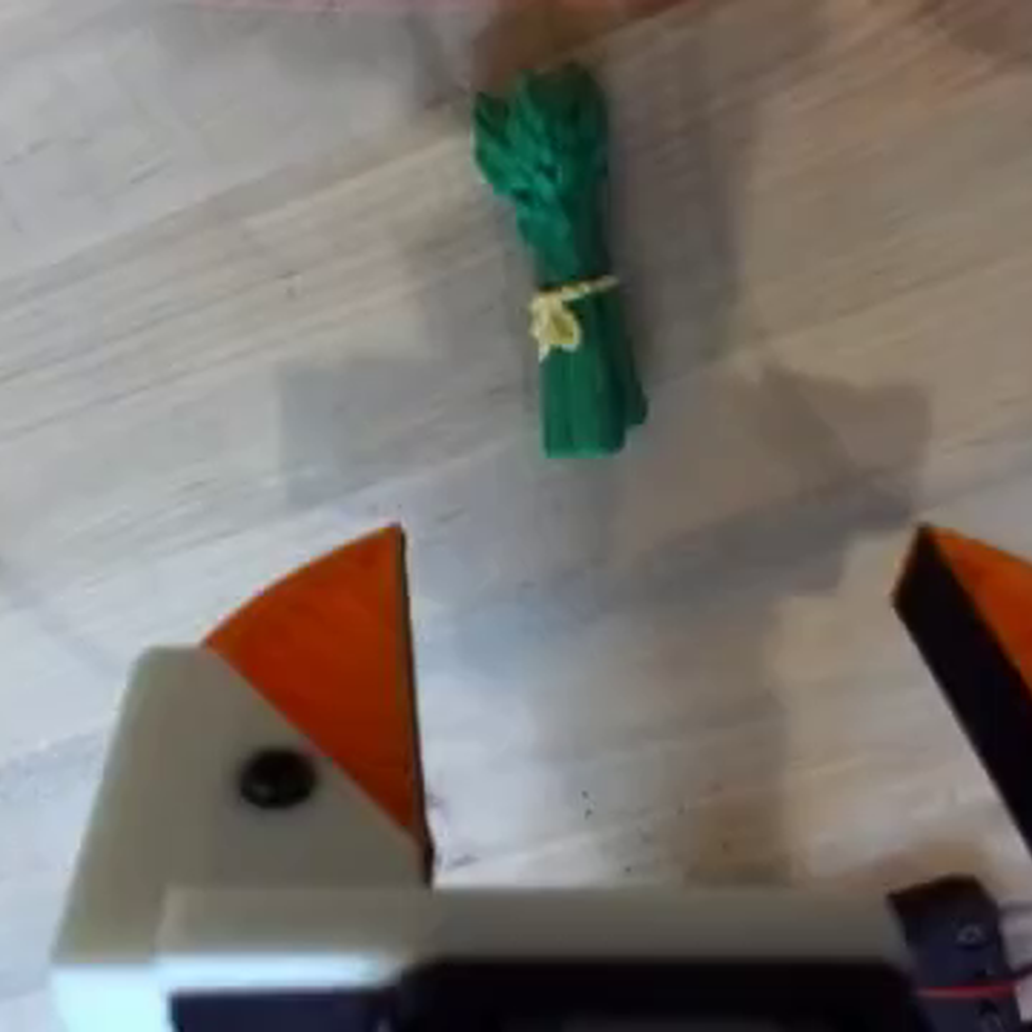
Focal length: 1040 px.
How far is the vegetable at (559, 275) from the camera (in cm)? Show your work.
Physical size ≈ 9.7 cm
Opposite edges: (533, 72), (583, 456)
Apparent size = √((583 − 533)² + (456 − 72)²) = 387 px
Distance from the camera = focal length × physical size ÷ apparent size = 1040 × 9.7 ÷ 387 = 26.1 cm
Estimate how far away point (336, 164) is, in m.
0.28
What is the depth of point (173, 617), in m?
0.33
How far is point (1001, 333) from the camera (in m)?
0.29
